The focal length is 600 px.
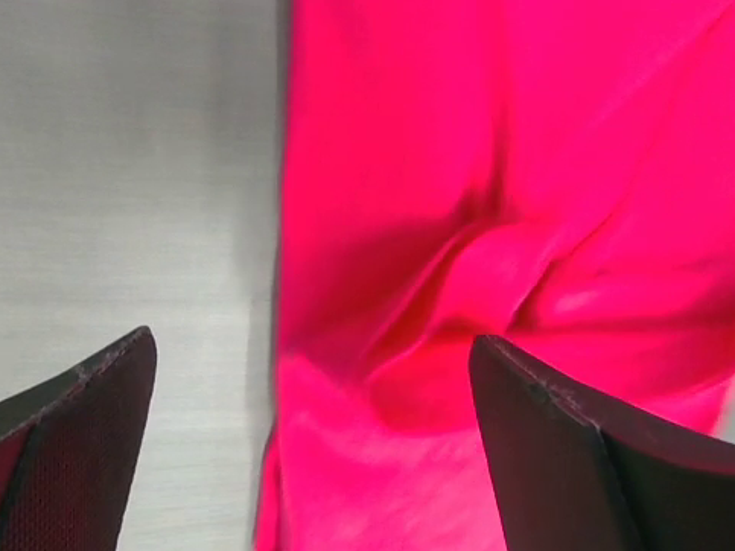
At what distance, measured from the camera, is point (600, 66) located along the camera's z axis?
225mm

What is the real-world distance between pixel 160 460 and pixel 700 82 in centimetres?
27.0

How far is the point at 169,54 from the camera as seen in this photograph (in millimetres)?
188

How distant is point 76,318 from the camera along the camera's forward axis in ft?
0.704

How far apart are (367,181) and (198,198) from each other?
6.1cm

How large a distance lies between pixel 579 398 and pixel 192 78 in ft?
0.512

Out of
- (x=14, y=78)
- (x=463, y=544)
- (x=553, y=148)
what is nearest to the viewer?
(x=14, y=78)

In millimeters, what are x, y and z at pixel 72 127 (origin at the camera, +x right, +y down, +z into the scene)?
(-97, -49, 188)

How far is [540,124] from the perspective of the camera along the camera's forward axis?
0.227 meters

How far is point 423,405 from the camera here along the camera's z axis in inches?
10.18

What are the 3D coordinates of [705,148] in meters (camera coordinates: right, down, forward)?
(0.142, -0.053, 0.257)

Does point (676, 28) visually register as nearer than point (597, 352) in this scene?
Yes

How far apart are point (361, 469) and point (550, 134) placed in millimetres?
161

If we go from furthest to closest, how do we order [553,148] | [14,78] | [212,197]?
1. [553,148]
2. [212,197]
3. [14,78]

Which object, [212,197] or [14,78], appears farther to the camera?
[212,197]

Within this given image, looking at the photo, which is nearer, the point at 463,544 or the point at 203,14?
the point at 203,14

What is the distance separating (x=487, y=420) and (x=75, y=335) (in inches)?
6.28

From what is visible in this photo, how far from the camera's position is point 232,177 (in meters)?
0.210

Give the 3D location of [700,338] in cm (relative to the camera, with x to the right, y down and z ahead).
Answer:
(15.9, 3.0, 29.5)

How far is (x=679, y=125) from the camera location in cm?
24.8

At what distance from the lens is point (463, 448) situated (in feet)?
0.900

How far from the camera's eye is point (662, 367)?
29.3cm

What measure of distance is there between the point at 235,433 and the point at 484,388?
15.1 cm
